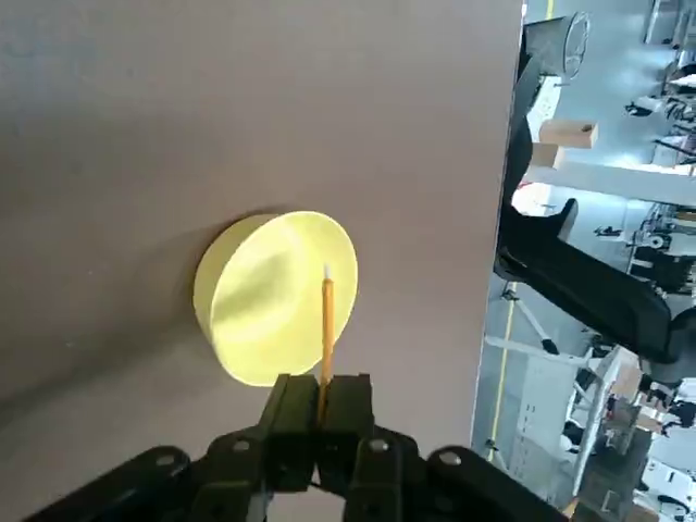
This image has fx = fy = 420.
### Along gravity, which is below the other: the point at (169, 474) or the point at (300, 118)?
The point at (300, 118).

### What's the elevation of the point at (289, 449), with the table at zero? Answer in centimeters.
17.2 cm.

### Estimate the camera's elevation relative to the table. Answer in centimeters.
24.2 cm.

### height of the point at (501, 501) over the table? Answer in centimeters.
22.2 cm.

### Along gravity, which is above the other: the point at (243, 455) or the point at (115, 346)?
The point at (243, 455).

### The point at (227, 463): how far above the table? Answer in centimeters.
17.4 cm.

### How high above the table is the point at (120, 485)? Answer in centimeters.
16.4 cm.

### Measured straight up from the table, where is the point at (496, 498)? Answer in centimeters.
22.1 cm.

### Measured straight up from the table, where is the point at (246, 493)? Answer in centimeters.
18.6 cm.

